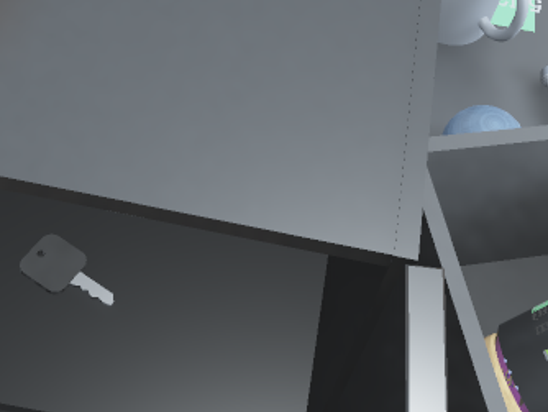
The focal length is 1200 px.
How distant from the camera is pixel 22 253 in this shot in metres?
0.62

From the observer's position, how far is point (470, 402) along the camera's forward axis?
68.7 centimetres

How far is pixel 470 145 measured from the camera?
2.481 ft

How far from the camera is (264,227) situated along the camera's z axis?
415 millimetres

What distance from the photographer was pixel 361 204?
425 mm

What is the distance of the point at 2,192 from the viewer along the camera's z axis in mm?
641

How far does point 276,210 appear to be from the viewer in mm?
419

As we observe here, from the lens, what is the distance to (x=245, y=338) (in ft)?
2.02
